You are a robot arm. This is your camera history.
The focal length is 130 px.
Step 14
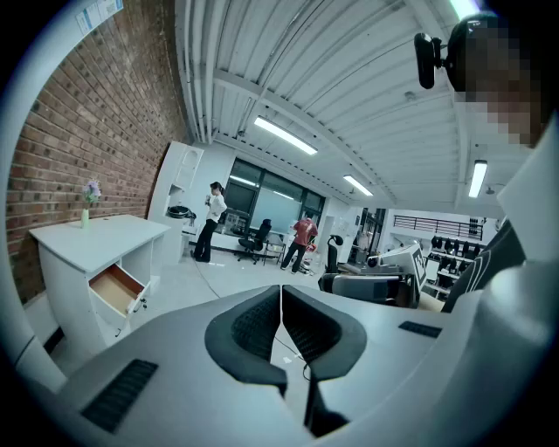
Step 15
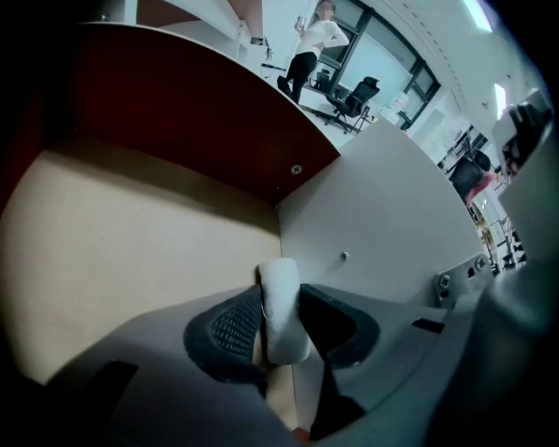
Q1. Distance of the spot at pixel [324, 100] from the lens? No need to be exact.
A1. 2.0 meters

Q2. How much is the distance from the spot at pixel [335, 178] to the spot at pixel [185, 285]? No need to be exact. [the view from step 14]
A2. 4.6 meters

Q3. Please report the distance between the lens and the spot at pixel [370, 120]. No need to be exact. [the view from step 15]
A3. 1.8 meters

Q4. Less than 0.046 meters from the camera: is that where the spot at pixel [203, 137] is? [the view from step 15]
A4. no

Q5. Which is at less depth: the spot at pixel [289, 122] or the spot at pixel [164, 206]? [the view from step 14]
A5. the spot at pixel [164, 206]

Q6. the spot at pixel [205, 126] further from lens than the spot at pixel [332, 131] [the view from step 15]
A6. no

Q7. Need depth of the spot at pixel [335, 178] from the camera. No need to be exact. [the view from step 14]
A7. 4.0 meters

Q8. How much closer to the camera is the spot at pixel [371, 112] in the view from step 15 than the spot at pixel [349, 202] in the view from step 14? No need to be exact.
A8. 3.3 meters

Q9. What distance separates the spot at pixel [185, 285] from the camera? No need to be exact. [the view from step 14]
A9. 1.5 meters

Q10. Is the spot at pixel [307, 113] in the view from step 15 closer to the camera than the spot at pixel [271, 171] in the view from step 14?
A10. yes

